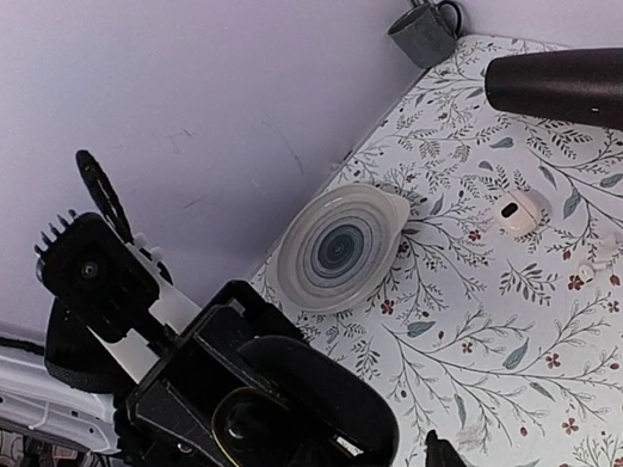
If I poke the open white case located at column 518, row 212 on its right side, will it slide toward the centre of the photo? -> yes
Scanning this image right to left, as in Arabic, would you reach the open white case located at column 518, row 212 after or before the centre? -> before
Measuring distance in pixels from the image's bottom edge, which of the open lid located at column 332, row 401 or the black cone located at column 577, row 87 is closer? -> the open lid
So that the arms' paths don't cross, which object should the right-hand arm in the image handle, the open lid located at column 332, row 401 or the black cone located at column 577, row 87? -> the black cone
